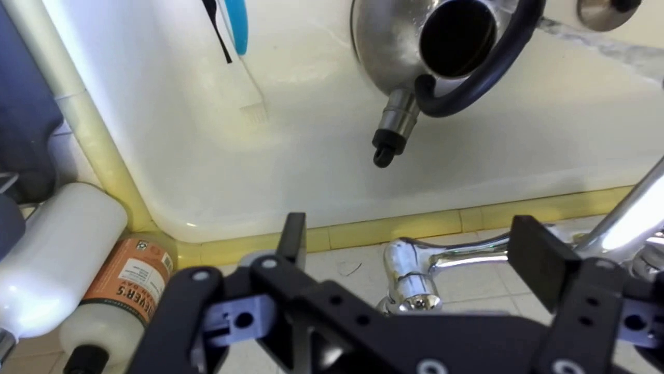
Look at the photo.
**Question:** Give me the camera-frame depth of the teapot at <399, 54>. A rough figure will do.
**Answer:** 39cm

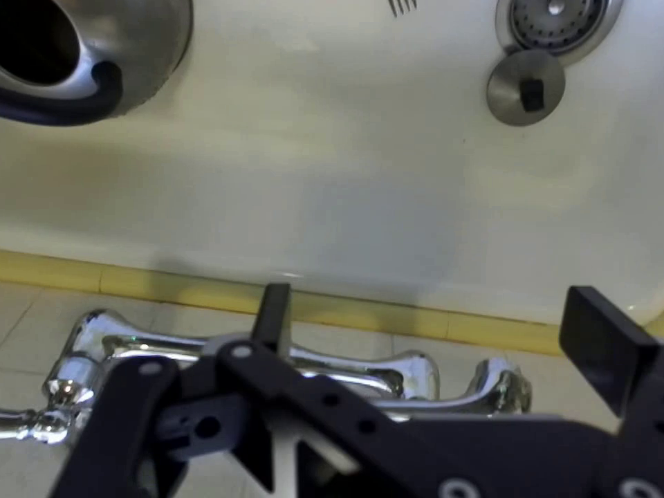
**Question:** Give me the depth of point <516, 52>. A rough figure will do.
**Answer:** 49cm

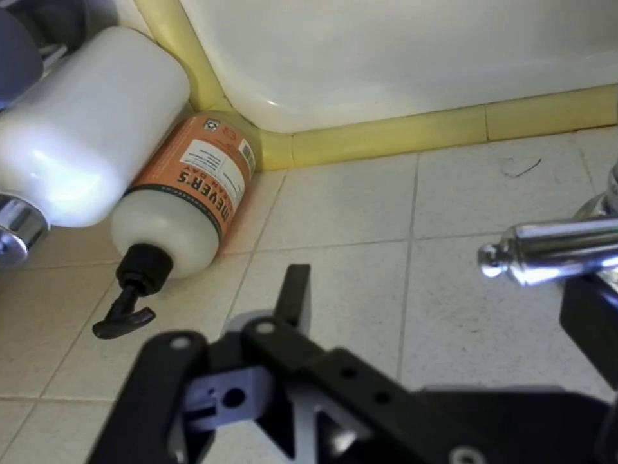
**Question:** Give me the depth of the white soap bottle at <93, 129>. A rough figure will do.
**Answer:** 27cm

